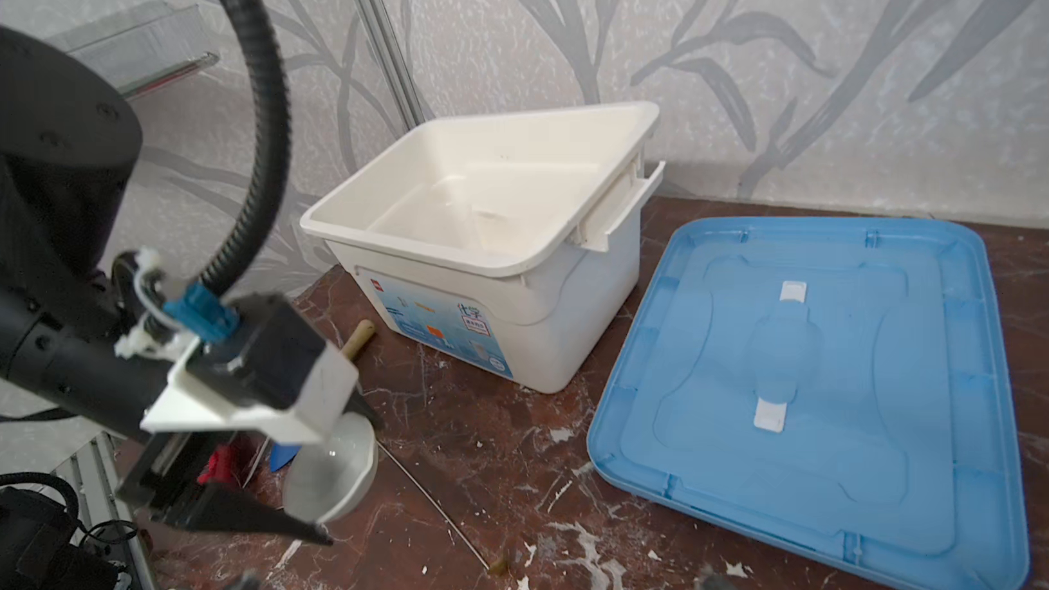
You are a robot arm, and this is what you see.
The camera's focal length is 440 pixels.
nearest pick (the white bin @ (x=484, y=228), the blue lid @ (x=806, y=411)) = blue lid
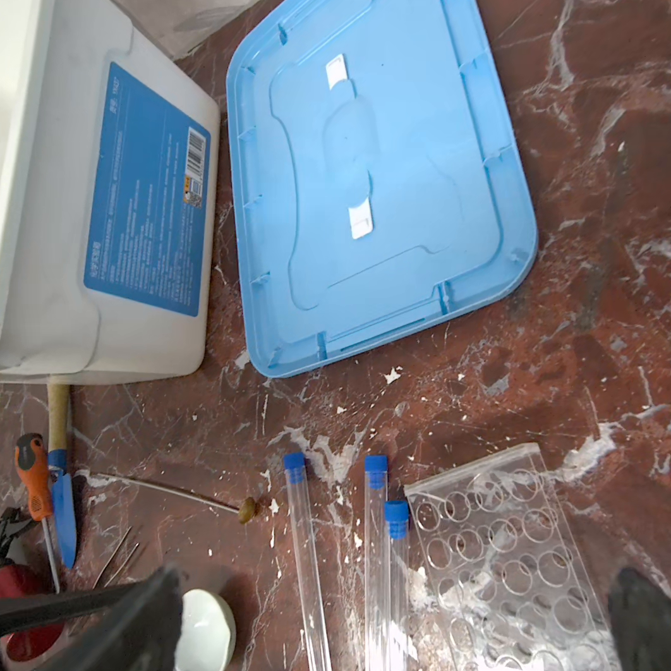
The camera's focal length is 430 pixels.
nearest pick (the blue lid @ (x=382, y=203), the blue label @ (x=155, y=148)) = blue lid
